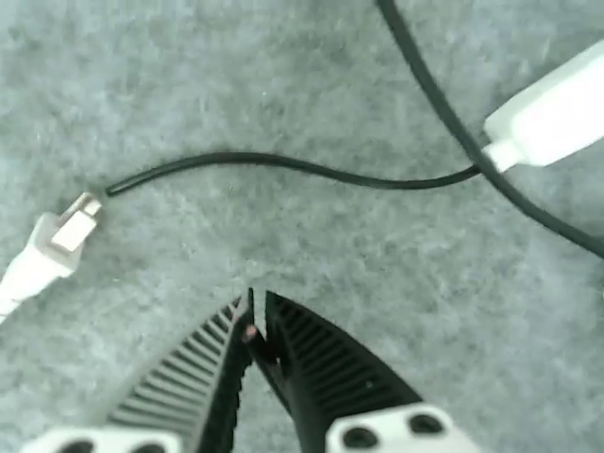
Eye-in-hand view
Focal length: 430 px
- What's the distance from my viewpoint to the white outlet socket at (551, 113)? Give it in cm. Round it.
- It's roughly 12 centimetres from the lens.
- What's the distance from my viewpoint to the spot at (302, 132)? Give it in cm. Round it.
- It's roughly 12 centimetres from the lens.
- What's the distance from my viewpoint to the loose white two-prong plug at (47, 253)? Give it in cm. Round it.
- It's roughly 12 centimetres from the lens.
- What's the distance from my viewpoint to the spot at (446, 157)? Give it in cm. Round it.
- It's roughly 12 centimetres from the lens.
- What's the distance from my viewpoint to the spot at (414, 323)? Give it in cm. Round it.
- It's roughly 14 centimetres from the lens.
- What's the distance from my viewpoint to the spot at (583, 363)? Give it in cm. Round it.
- It's roughly 15 centimetres from the lens.
